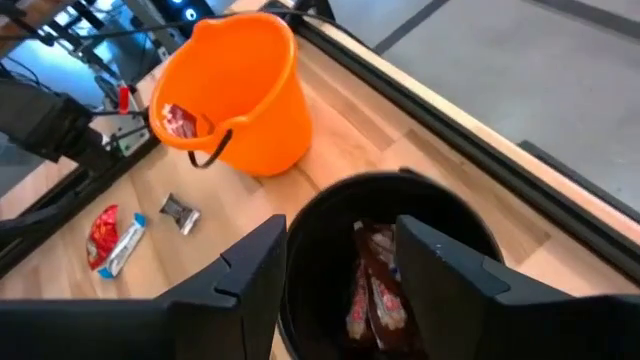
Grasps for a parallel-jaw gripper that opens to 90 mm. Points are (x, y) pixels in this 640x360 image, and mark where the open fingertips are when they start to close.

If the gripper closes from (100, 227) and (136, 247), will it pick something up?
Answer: Yes

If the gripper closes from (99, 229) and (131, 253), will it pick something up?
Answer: Yes

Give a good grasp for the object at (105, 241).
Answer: [[129, 220], [134, 257]]

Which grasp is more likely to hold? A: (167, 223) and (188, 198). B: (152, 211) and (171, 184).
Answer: A

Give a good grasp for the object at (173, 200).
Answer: [[171, 229], [192, 200]]

